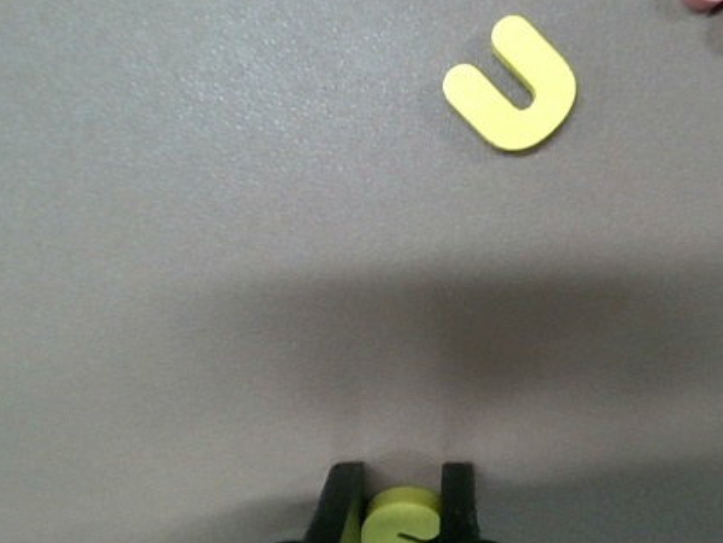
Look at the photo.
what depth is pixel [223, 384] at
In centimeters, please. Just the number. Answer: 15.9
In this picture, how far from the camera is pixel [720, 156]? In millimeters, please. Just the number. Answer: 140
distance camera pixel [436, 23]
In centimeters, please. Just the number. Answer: 14.4
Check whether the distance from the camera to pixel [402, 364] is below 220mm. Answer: Yes
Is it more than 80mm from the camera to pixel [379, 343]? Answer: Yes
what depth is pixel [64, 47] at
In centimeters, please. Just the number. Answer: 15.3
